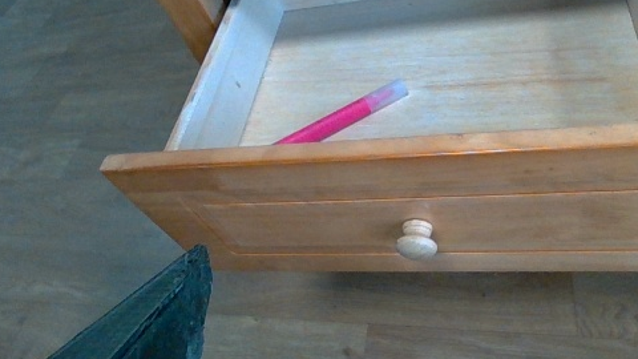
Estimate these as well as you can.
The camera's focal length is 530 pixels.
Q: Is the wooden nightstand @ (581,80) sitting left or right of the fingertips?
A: right
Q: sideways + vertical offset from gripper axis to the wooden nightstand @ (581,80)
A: 15.2 centimeters to the right; 9.7 centimeters down
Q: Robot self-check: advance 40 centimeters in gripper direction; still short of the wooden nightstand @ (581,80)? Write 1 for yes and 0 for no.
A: 0
